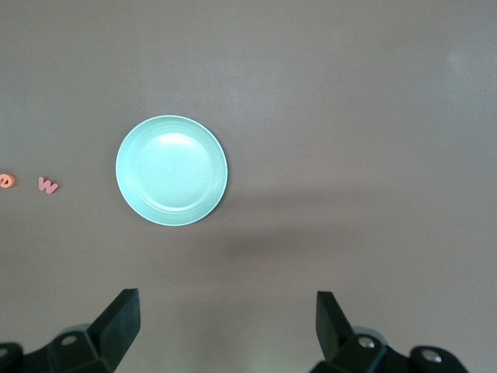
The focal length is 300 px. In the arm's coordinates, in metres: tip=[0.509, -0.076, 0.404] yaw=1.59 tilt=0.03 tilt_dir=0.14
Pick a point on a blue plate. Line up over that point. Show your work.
Blue plate: pixel (172, 167)
Going straight down, the gripper lands at: (241, 189)
Error right in the picture ≈ -0.128 m
Error up in the picture ≈ 0.042 m
Picture right, in the arm's axes = (cos(yaw), sin(yaw)) = (cos(1.59), sin(1.59)) = (-0.019, 1.000)
Picture up, in the arm's axes = (-sin(yaw), cos(yaw)) = (-1.000, -0.019)
Move = error right * picture right + error up * picture up = -0.128 * (-0.019, 1.000) + 0.042 * (-1.000, -0.019) = (-0.040, -0.129) m
New position = tip + move = (0.509, -0.076) + (-0.040, -0.129) = (0.469, -0.205) m
Length of the move = sqrt((-0.040)^2 + (-0.129)^2) = 0.135 m
Lined up already (within 0.02 m)? 0.135 >= 0.02, so no
